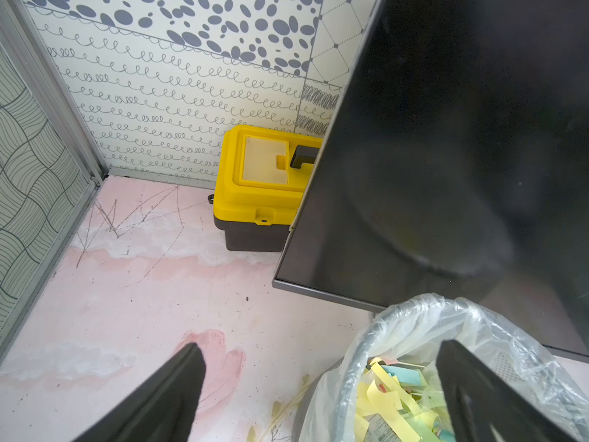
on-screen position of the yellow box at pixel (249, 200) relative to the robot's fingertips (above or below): Above.
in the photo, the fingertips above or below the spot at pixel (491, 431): Above.
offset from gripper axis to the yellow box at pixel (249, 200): Left 4.2 inches / down 2.3 inches.
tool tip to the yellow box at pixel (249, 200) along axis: 10.8 inches.
